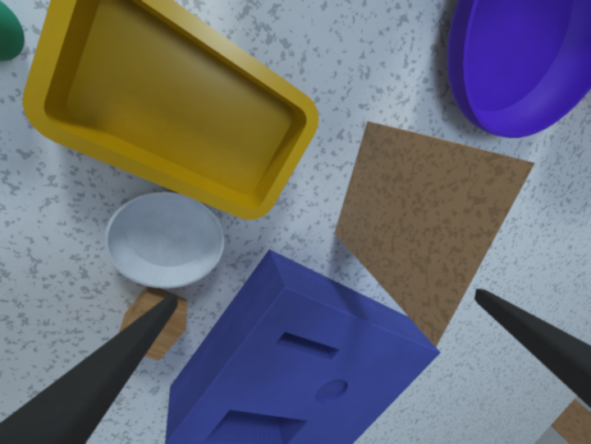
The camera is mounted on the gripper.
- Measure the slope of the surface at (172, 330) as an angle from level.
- 0°
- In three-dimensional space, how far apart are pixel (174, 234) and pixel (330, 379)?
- 16.1 centimeters
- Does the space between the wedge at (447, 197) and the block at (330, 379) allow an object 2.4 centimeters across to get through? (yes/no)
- Yes
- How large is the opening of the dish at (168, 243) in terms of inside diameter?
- 6.2 centimeters
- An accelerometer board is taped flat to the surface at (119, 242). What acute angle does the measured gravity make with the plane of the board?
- 37°
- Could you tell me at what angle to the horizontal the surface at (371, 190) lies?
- 90°
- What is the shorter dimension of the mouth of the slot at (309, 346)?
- 1.1 centimeters
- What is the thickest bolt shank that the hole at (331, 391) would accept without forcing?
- 2.9 centimeters
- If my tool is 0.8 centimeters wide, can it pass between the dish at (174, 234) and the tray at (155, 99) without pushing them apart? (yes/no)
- No
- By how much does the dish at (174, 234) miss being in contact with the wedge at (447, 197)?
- 8.4 centimeters
